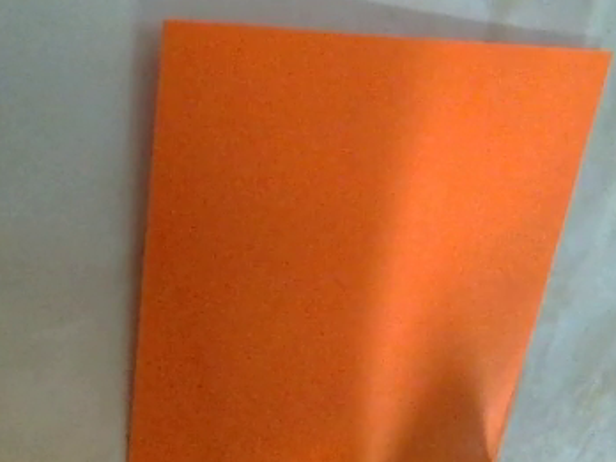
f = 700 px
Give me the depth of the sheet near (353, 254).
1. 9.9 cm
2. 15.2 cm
1
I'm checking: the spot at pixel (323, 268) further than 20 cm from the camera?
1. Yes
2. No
2
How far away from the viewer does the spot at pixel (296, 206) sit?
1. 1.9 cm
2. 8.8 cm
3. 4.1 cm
2
